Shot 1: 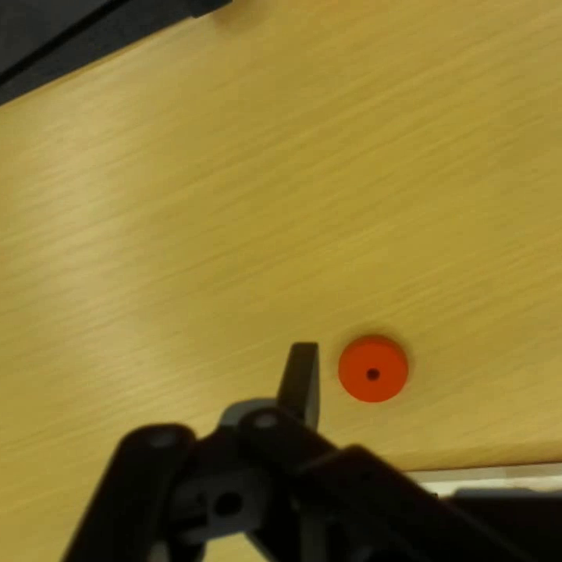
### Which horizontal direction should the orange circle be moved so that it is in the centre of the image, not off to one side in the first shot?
left

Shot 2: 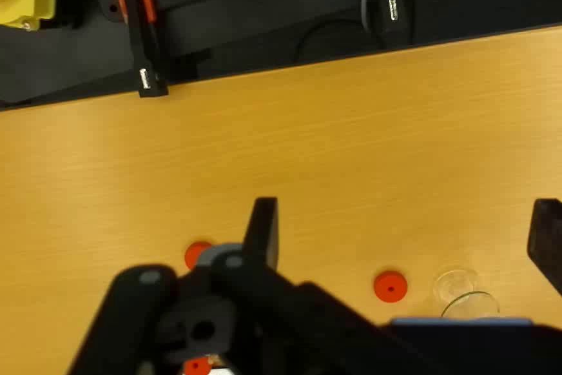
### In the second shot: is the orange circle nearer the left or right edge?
right

